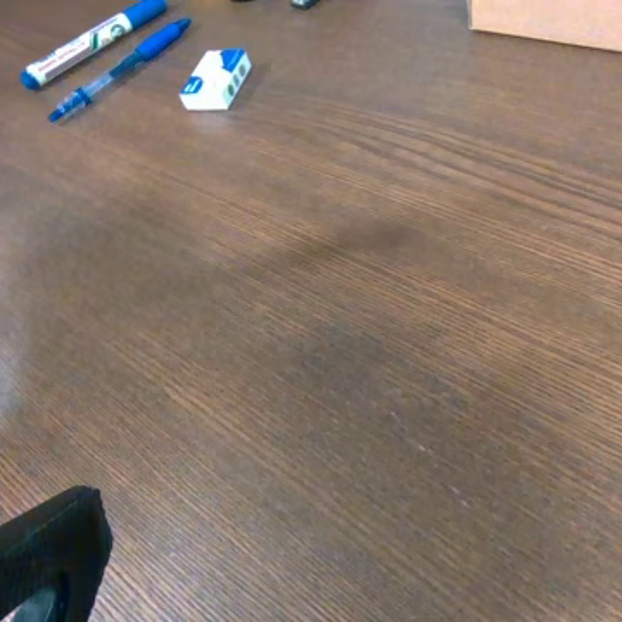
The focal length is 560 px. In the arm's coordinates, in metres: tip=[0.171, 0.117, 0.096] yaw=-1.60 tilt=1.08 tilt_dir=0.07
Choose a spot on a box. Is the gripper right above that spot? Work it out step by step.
Box: at (222, 69)
Spot straight below the gripper: (434, 616)
Error right in the picture ≈ -0.129 m
Error up in the picture ≈ 0.334 m
Picture right, in the arm's axes = (cos(yaw), sin(yaw)) = (cos(-1.60), sin(-1.60)) = (-0.029, -1.000)
Picture up, in the arm's axes = (-sin(yaw), cos(yaw)) = (1.000, -0.029)
Move = error right × picture right + error up × picture up = -0.129 × (-0.029, -1.000) + 0.334 × (1.000, -0.029) = (0.338, 0.119) m
Goal = tip + move = (0.171, 0.117) + (0.338, 0.119) = (0.509, 0.236) m
Length of the move = √(0.338² + 0.119²) = 0.358 m
Lined up (within 0.02 m)? 0.358 ≥ 0.02, so no
